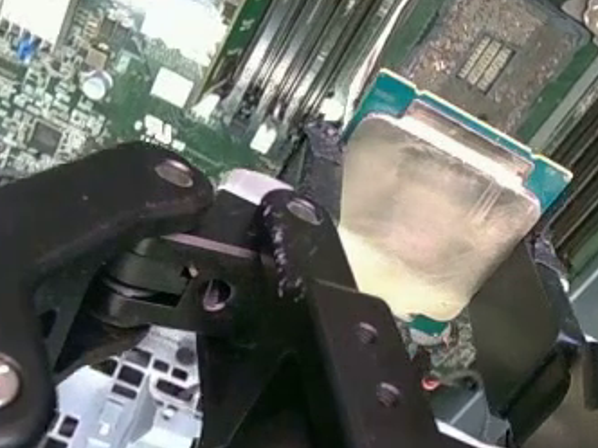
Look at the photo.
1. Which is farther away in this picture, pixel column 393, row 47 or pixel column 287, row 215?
Pixel column 393, row 47
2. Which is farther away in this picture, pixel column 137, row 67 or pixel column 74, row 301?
Pixel column 137, row 67
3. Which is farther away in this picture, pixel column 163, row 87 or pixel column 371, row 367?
Pixel column 163, row 87
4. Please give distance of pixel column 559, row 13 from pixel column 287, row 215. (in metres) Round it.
0.18 m
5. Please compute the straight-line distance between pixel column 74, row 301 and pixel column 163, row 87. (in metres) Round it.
0.20 m
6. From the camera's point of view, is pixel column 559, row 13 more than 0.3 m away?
Nope
